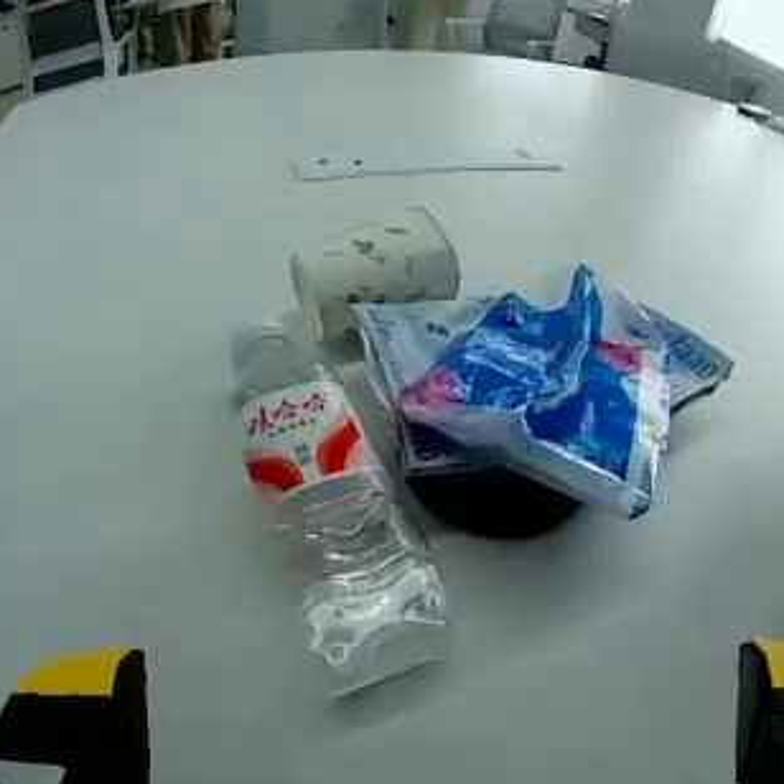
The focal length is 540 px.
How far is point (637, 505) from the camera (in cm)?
19.3
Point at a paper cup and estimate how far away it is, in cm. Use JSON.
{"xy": [400, 258], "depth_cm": 28.0}
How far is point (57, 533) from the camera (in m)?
0.205
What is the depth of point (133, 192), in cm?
41.1
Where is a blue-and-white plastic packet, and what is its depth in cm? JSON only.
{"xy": [553, 390], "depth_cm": 20.1}
